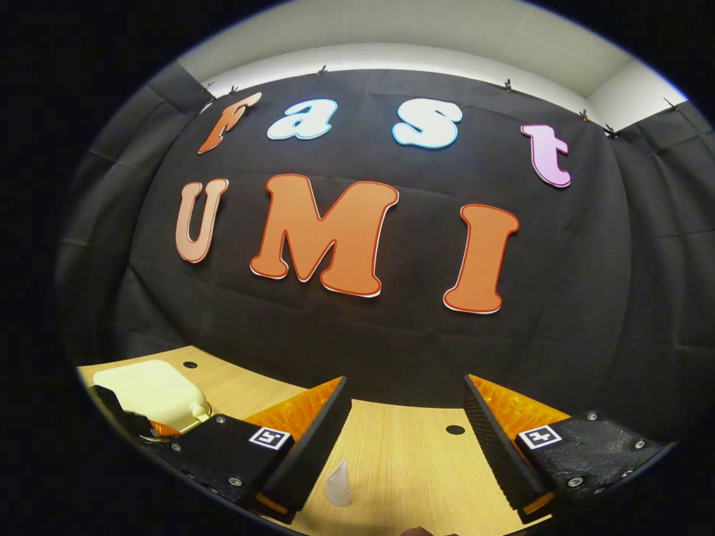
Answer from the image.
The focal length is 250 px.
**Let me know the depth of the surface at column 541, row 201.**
47.8 centimeters.

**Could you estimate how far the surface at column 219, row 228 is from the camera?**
61.9 centimeters.

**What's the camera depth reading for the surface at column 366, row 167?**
55.5 centimeters.

